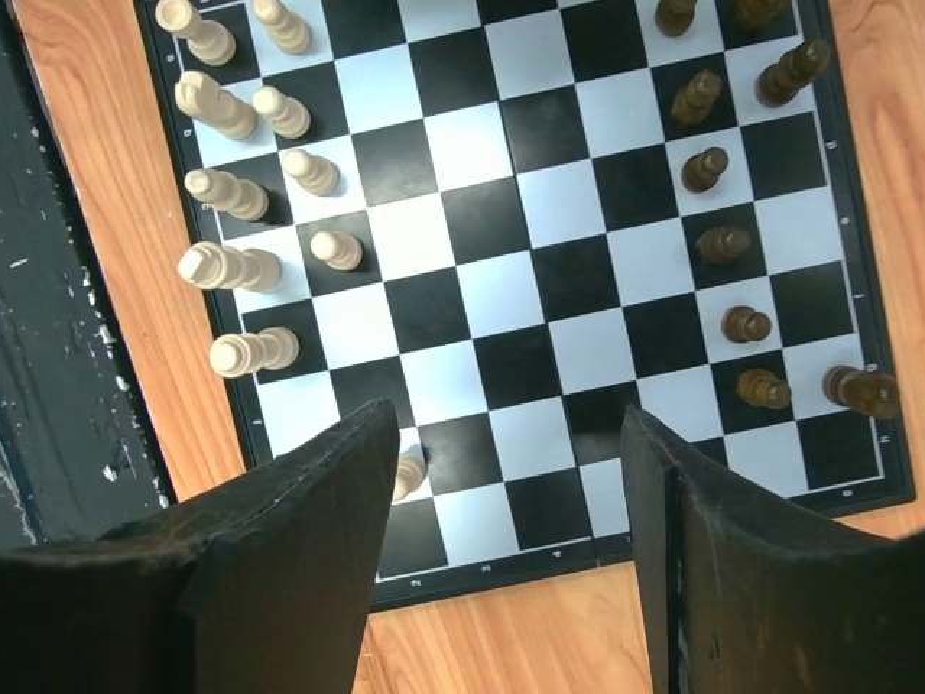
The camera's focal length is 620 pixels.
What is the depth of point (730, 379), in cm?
26.4
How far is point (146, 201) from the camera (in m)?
0.279
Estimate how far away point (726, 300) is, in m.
0.262
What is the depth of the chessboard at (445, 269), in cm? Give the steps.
Actual span ≈ 28.1 cm
Opposite edges: (212, 315), (862, 189)
Apparent span = √((862 − 212)² + (315 − 189)²) = 662 px
Depth = focal length × actual span ÷ apparent span = 620 × 28.1 ÷ 662 = 26.3 cm
